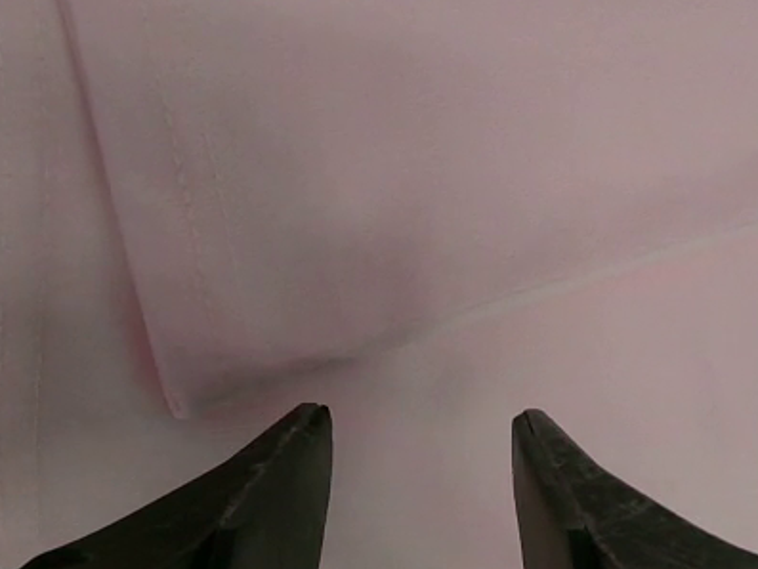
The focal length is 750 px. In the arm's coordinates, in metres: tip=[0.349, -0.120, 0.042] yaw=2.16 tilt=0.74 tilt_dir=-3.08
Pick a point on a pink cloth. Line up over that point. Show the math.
Pink cloth: at (665, 159)
Spot straight below the gripper: (376, 377)
Offset right in the image: about 0.079 m
Offset up in the image: about 0.048 m
Image right, in the arm's axes = (cos(yaw), sin(yaw)) = (cos(2.16), sin(2.16)) = (-0.556, 0.831)
Image up, in the arm's axes = (-sin(yaw), cos(yaw)) = (-0.831, -0.556)
Move = offset right * image right + offset up * image up = 0.079 * (-0.556, 0.831) + 0.048 * (-0.831, -0.556) = (-0.084, 0.039) m
New position = tip + move = (0.349, -0.120) + (-0.084, 0.039) = (0.265, -0.081) m
Distance to move = sqrt((-0.084)^2 + 0.039^2) = 0.093 m
Lined up already (within 0.02 m)? 0.093 >= 0.02, so no
